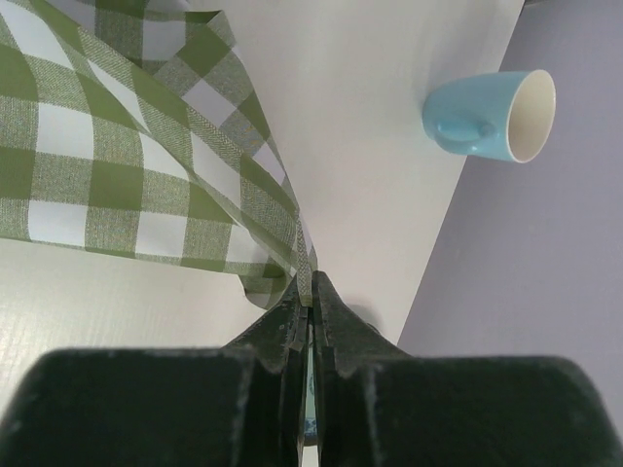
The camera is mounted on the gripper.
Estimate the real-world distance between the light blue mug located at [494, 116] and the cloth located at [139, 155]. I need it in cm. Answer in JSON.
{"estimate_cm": 28.6}

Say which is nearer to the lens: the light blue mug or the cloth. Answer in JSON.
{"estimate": "cloth"}

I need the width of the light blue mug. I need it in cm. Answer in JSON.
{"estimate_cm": 7.9}

